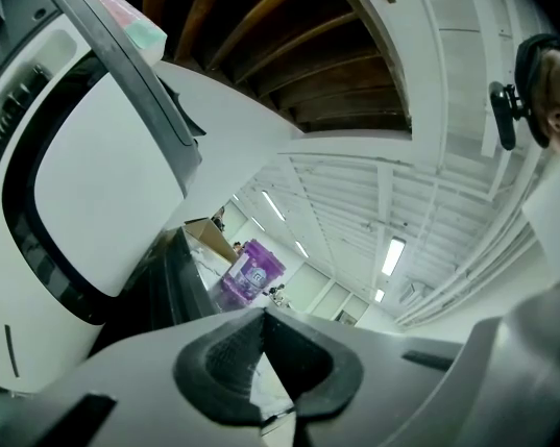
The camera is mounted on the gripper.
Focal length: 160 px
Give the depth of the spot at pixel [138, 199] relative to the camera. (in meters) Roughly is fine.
The camera is 0.18 m from the spot at pixel [138, 199].
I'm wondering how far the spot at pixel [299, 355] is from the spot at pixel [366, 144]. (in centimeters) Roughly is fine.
The distance is about 172 cm.
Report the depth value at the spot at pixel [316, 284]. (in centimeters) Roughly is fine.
It's about 537 cm away.
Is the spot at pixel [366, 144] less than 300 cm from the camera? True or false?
True.
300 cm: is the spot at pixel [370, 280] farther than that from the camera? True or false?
True.
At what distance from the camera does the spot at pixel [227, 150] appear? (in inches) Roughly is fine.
Somewhere near 56 in.
